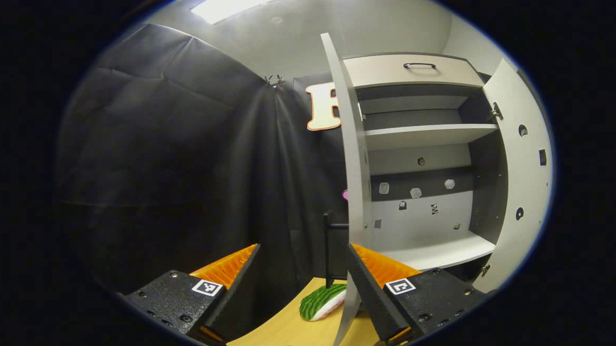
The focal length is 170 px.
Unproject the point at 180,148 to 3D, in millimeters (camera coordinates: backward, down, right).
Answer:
(-358, -76, -350)

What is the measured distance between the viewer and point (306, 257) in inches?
33.68

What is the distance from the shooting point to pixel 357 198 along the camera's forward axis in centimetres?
17.0

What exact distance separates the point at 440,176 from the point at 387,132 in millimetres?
396

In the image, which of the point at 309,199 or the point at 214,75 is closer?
the point at 214,75

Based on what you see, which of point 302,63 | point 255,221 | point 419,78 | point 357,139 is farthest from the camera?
point 302,63

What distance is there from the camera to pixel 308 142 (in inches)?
33.18

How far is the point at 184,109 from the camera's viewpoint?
1.187ft

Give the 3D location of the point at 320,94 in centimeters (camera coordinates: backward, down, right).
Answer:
(-81.5, -48.2, 7.0)

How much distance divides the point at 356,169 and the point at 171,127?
462 mm

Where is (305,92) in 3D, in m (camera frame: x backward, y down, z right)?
(-0.849, -0.518, -0.010)

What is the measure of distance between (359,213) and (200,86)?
610 mm

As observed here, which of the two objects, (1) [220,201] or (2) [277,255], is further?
(2) [277,255]

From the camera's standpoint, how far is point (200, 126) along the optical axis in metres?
0.430

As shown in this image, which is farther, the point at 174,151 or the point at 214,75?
the point at 214,75

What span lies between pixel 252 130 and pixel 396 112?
633 mm

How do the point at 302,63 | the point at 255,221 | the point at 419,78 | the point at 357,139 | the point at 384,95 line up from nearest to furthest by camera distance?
the point at 357,139
the point at 419,78
the point at 384,95
the point at 255,221
the point at 302,63

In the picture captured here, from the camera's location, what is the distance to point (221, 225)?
484 millimetres

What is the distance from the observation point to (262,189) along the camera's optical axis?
0.758 meters

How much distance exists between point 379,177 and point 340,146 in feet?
0.861

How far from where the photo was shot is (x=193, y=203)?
0.392 meters

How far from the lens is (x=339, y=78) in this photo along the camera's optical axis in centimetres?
18.3

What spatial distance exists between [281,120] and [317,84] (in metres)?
0.314
